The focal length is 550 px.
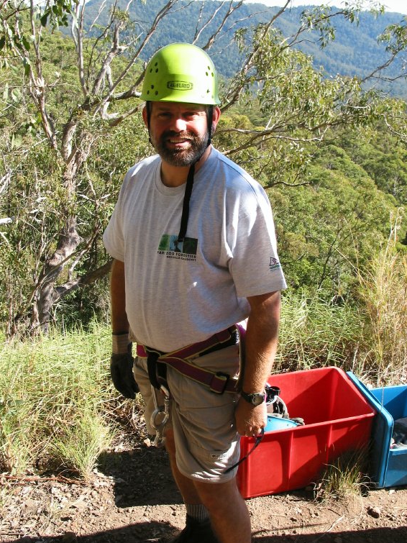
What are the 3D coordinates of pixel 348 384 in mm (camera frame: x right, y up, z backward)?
(760, -592, -2901)

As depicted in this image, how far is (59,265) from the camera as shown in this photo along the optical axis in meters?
9.02

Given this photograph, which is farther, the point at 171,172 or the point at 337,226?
the point at 337,226

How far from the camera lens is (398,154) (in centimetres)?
2707

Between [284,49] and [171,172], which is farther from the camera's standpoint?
[284,49]

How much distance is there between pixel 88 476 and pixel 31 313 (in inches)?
283

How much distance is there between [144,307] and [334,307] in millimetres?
2446

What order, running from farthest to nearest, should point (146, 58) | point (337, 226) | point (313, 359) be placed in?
point (337, 226) → point (146, 58) → point (313, 359)

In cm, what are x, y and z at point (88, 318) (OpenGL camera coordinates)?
(-265, -107, -1271)

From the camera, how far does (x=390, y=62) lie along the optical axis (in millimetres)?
11055

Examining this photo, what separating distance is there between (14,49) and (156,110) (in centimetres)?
274

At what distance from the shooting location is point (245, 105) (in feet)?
33.4

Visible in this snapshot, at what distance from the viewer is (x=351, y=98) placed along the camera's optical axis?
32.2 feet

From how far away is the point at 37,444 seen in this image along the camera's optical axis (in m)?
2.68

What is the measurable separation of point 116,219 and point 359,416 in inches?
58.8

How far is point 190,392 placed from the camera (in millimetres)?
1870

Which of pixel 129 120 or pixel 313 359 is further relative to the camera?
pixel 129 120

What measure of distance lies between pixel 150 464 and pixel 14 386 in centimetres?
80

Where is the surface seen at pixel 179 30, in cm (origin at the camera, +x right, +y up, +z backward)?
(-63, 633, -1456)

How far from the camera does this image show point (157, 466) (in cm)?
283

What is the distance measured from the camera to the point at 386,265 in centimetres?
369

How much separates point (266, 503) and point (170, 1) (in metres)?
10.1

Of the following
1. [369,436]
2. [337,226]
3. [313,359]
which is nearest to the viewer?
[369,436]
